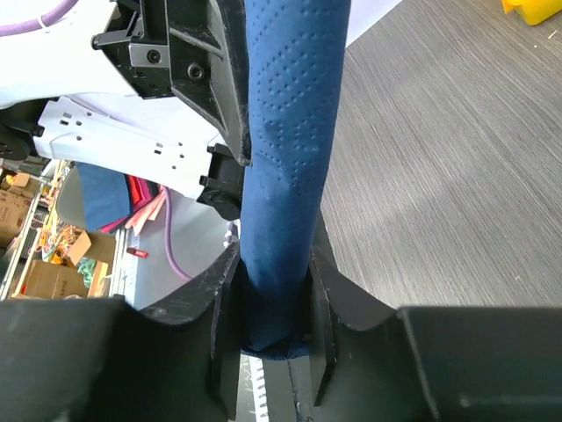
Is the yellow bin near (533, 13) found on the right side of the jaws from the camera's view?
yes
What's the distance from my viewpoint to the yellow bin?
37.5 centimetres
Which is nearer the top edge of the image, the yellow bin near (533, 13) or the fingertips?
the yellow bin near (533, 13)
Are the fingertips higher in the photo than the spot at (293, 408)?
yes
